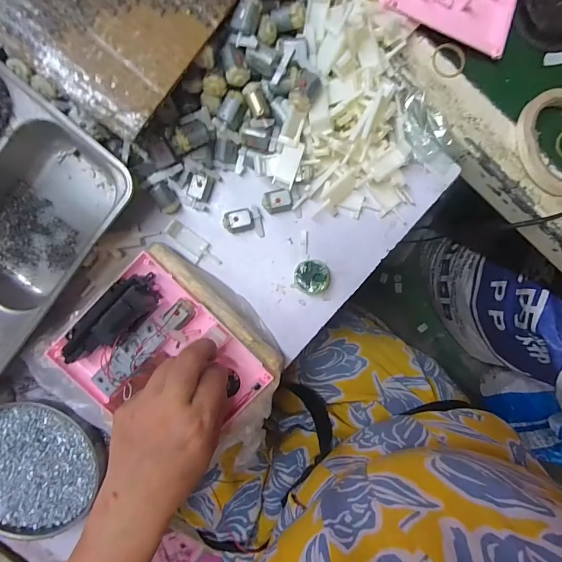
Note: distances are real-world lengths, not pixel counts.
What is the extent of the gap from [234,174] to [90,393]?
246mm

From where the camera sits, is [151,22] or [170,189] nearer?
[151,22]

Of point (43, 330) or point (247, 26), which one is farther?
point (43, 330)

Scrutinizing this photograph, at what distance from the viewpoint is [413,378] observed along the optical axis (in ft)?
1.40

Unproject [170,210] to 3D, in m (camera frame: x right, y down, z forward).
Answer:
(-0.104, -0.066, 0.349)

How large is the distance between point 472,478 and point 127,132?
1.141 ft

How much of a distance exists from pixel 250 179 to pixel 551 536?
34.1 centimetres

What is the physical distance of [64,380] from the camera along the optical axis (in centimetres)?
32.9

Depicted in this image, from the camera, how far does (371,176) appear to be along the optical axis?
0.32 meters

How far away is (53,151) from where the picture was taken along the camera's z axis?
13.19 inches

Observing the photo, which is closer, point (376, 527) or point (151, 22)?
point (376, 527)

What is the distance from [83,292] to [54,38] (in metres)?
0.20

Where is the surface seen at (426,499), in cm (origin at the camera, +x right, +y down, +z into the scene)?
(9.0, 13.4, 20.2)

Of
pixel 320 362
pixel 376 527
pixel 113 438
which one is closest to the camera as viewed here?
pixel 376 527

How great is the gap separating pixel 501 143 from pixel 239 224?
0.854ft

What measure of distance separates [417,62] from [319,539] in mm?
402

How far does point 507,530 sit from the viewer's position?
17.1 cm

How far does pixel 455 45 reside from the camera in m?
0.33

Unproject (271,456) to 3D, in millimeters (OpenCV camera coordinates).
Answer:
(-11, 220, 427)

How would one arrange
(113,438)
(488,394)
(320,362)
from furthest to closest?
1. (488,394)
2. (320,362)
3. (113,438)

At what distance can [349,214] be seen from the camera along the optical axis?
1.151 ft

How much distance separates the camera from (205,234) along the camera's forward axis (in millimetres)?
358

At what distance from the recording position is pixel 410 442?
328mm
